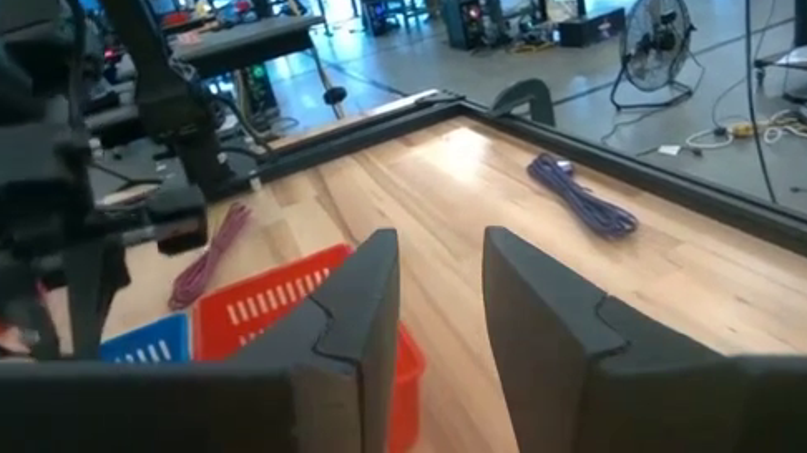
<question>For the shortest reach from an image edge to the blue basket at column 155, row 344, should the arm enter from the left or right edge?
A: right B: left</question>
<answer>B: left</answer>
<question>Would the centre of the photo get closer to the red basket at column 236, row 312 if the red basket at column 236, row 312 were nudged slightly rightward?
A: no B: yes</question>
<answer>B: yes</answer>
